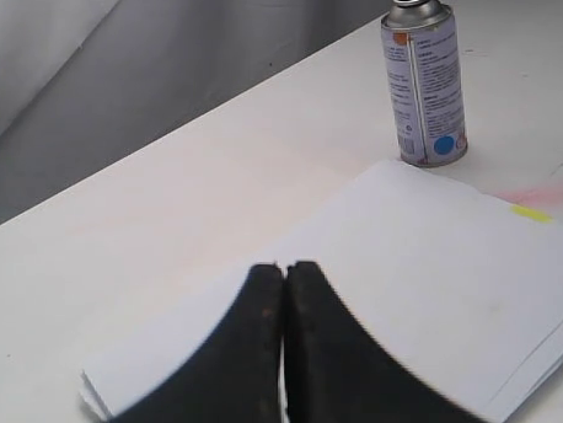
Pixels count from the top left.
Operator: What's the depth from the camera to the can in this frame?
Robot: Approximately 0.490 meters.
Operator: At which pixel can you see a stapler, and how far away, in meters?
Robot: I'd need a view that shows the stapler, and this one doesn't.
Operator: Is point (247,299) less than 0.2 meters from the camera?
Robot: yes
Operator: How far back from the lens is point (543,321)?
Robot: Looks like 0.368 meters.
